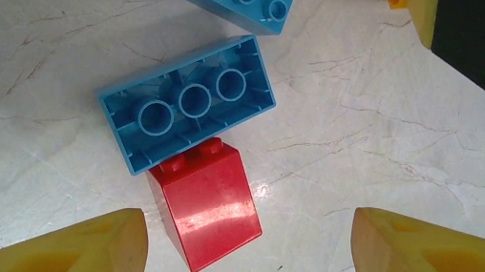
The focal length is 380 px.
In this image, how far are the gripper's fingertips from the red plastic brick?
4.9 cm

